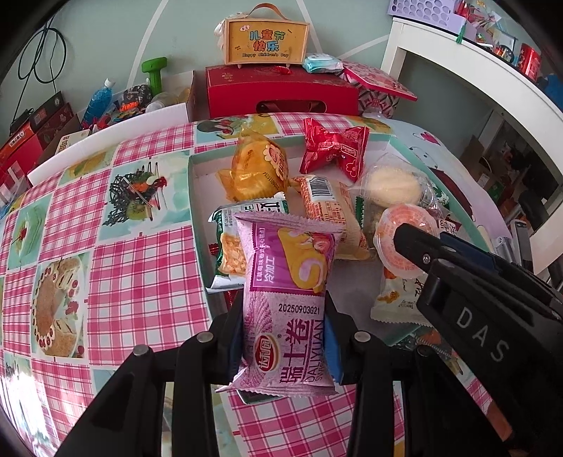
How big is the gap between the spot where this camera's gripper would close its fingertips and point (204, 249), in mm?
77

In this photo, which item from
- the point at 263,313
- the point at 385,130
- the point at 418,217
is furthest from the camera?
the point at 385,130

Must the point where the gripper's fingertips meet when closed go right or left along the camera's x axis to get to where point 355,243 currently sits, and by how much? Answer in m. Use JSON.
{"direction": "right", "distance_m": 0.056}

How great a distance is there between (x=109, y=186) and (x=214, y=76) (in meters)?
0.339

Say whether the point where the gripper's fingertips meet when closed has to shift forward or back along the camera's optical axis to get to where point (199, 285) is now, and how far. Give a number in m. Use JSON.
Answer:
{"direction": "forward", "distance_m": 0.036}

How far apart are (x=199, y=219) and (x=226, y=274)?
7.5cm

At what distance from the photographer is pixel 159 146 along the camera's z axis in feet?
0.814

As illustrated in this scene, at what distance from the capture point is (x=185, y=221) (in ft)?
0.656

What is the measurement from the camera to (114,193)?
208 mm

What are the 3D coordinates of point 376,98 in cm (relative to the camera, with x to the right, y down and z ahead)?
(26.8, -40.0, 46.4)

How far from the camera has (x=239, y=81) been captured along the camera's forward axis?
0.331 metres

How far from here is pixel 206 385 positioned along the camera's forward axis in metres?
0.056

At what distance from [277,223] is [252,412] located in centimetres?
13.2

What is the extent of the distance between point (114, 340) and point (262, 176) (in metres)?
0.191

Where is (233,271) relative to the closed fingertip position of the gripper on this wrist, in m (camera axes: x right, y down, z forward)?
(-0.030, -0.015, 0.007)

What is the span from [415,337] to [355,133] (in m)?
0.222

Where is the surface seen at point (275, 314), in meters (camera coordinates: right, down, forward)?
(-0.002, 0.032, 0.092)

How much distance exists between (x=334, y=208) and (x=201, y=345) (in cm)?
13.2

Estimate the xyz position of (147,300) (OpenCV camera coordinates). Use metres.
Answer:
(-0.112, 0.050, 0.153)

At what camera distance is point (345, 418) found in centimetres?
11.6

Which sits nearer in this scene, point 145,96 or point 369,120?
point 369,120

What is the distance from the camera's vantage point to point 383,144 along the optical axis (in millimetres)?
287

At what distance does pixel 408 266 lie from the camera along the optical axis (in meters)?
0.120

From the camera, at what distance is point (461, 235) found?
20.7 cm

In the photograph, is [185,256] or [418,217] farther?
[185,256]

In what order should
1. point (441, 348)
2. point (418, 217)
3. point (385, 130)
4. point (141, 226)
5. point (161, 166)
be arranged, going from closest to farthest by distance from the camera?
point (418, 217) → point (441, 348) → point (141, 226) → point (161, 166) → point (385, 130)

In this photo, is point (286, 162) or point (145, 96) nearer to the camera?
point (286, 162)
